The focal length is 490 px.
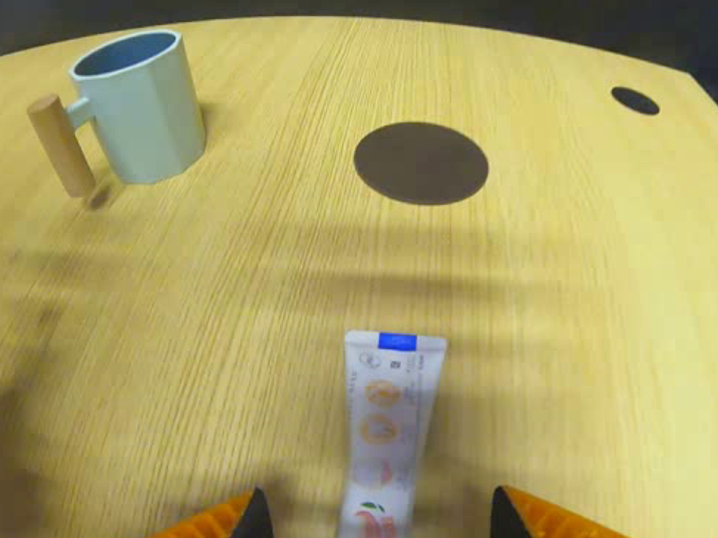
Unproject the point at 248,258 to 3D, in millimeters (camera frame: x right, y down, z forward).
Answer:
(-65, -7, 273)

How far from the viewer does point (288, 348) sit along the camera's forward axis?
0.235m

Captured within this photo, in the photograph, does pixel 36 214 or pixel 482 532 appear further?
pixel 36 214

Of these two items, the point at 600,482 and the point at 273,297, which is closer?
the point at 600,482

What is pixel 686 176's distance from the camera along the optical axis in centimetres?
33.1

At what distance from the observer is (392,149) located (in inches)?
13.24

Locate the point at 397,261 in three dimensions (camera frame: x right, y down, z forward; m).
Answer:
(0.022, -0.005, 0.271)

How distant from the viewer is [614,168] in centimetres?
33.2

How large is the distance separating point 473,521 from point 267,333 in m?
0.146

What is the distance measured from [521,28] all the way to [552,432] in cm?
53.0

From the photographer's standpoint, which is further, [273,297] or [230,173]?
[230,173]

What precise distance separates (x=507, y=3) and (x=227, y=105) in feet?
1.184

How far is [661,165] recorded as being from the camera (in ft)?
1.110

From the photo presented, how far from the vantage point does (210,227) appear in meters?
0.289

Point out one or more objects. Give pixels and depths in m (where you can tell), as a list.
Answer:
- white toothpaste tube (381, 442)
- dark round coaster (420, 162): 0.327 m
- wooden table (634, 339): 0.235 m

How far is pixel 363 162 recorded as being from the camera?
32.6 cm

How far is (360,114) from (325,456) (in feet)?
0.964

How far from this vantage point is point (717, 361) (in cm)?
22.2
